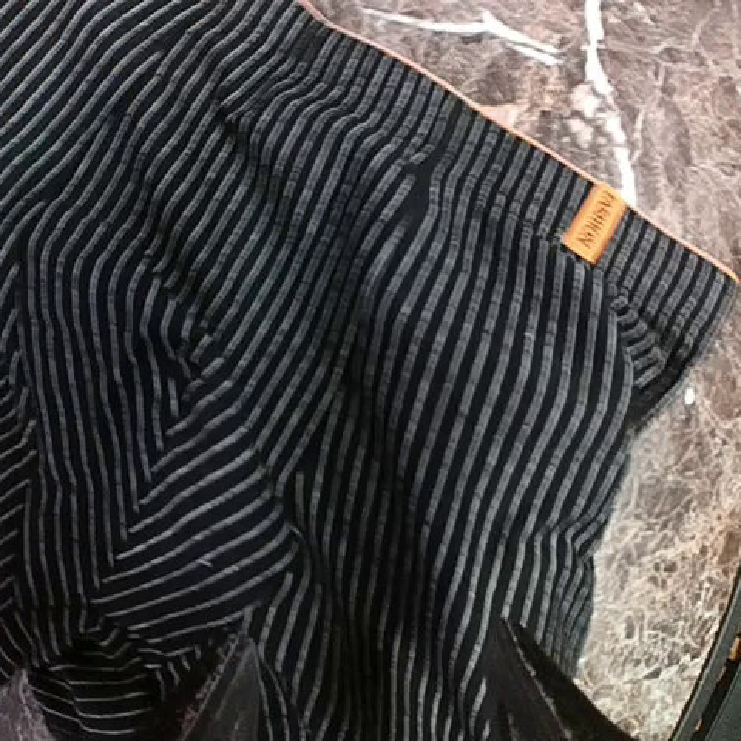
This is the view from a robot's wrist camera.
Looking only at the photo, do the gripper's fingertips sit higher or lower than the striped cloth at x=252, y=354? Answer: lower
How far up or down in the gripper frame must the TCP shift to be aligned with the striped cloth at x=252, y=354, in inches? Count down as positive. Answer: -1.3
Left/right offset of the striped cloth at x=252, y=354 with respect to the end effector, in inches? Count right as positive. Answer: -1.3
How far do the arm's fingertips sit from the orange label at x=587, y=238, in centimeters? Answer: 12.6
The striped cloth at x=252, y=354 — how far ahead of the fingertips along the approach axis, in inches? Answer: 2.8
